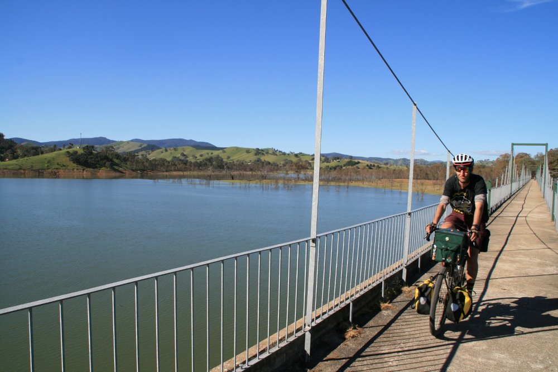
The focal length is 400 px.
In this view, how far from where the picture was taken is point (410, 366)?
3523 millimetres

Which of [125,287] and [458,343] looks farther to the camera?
[125,287]

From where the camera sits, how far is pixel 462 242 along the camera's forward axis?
3.85 metres

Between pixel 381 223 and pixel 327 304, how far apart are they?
2.26 metres

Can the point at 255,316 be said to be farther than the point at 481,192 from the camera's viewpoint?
Yes

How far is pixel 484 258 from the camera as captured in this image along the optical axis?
7898 millimetres

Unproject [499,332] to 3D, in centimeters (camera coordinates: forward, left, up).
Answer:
(429, -236, -157)

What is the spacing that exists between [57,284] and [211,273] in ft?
13.7

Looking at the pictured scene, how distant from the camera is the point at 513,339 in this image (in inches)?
162

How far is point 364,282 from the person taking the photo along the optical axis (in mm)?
5180

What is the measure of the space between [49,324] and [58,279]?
415cm

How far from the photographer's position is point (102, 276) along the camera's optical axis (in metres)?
11.2

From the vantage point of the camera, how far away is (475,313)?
4.87m

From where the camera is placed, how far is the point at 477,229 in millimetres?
4027

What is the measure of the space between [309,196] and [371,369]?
38384 millimetres

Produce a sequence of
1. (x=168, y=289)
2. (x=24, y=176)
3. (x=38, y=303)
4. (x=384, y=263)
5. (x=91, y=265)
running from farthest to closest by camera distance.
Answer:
1. (x=24, y=176)
2. (x=91, y=265)
3. (x=168, y=289)
4. (x=384, y=263)
5. (x=38, y=303)

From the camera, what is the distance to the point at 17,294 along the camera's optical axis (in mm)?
9938

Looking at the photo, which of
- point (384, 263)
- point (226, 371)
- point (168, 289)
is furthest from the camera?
point (168, 289)

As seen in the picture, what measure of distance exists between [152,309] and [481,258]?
6601mm

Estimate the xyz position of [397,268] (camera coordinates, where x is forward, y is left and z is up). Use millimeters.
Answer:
(6000, -1768, -1233)

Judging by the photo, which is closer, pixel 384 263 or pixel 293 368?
pixel 293 368

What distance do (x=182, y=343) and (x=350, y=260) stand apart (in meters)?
6.66

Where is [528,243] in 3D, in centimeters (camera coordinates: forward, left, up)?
(967, -602, -138)
